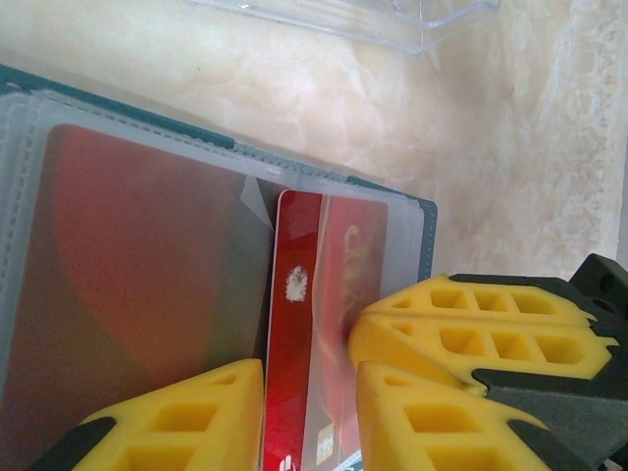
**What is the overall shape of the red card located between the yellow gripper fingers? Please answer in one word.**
Rectangular

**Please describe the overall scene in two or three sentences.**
A gripper with yellow and black fingers is positioned around a red card that is partly inside a clear plastic sleeve of a dark green-edged holder. Another sleeve to the left contains a reddish item seen through cloudy plastic. The holder rests on a cream, marble-patterned surface, with part of a clear plastic object visible at the top.

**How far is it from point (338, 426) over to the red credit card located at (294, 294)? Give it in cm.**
roughly 5 cm

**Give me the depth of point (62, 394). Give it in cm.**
Its depth is about 7 cm.

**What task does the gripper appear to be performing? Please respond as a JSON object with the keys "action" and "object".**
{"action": "inserting into or removing from a clear sleeve", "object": "red card"}

